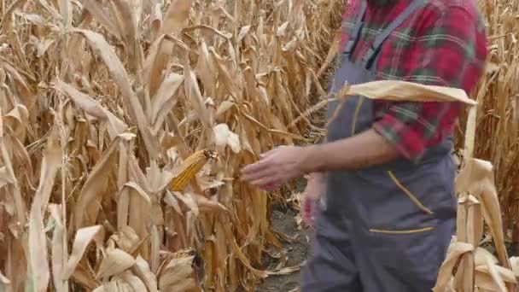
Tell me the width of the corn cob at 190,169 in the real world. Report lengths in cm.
4.9 centimeters.
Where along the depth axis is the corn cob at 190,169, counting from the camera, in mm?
2724 millimeters.
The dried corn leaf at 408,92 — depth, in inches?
89.0 inches.
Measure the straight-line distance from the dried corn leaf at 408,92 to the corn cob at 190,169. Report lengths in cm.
72.1 centimeters.
